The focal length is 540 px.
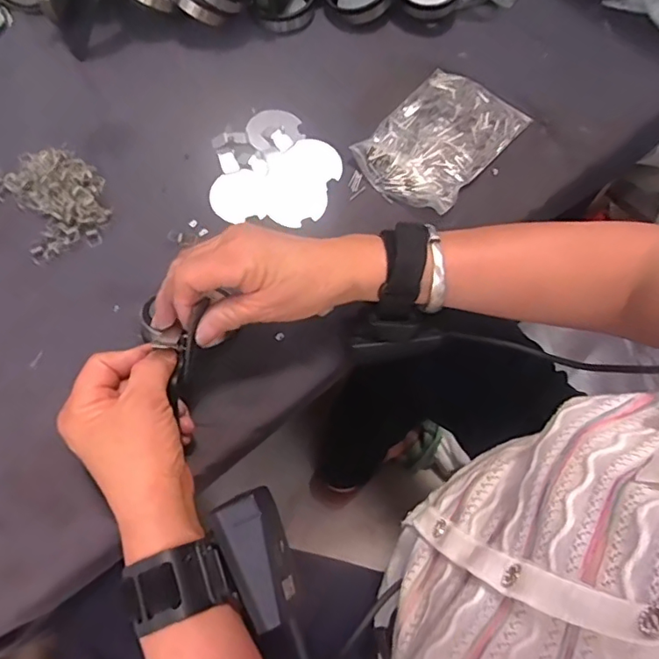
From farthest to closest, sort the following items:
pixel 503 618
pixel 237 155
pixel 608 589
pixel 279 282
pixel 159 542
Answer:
pixel 237 155 → pixel 279 282 → pixel 159 542 → pixel 503 618 → pixel 608 589

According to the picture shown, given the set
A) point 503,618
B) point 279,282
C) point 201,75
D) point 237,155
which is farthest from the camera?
point 201,75

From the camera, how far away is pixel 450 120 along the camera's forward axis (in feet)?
1.629

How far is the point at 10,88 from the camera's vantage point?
0.503 m

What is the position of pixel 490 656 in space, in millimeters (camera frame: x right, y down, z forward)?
(75, 154, 253)

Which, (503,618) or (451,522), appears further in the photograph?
(451,522)

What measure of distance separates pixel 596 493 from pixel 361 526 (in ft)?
1.982

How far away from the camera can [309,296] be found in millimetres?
344

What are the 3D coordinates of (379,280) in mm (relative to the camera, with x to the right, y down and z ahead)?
(33, -32, 355)

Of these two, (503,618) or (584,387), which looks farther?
(584,387)

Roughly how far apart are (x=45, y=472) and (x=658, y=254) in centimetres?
43.6

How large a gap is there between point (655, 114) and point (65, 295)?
58.1cm

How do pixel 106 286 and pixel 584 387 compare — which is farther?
pixel 584 387

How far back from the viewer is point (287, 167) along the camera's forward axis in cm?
49.1

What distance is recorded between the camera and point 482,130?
0.498m

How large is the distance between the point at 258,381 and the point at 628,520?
0.864 ft

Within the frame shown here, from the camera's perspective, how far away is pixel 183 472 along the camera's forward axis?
1.077 ft

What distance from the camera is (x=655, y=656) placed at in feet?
0.614

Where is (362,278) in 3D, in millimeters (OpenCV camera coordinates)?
(21, -33, 349)

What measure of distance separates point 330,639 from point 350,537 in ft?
1.315

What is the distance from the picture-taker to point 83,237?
1.481 feet

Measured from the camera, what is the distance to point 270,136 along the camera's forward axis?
499 millimetres

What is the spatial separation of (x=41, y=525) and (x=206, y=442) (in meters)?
0.119
